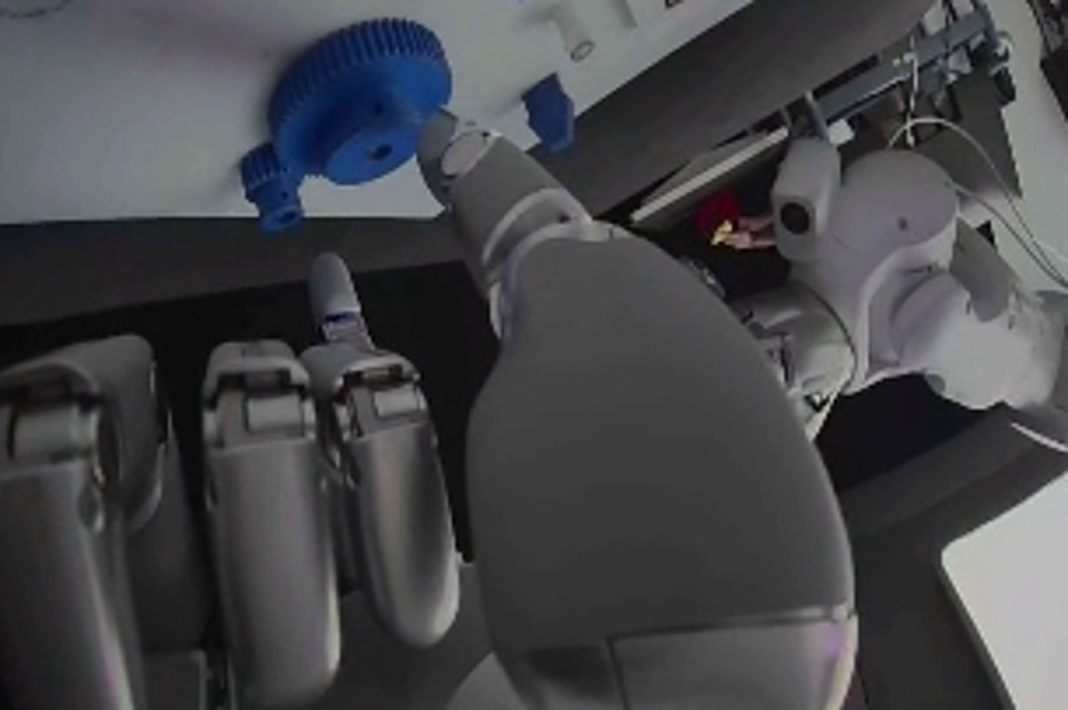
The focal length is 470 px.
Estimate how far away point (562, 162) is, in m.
0.348
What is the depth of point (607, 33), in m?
0.182
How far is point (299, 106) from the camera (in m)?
0.123
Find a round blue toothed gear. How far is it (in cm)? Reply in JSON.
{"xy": [355, 106], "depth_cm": 13.2}
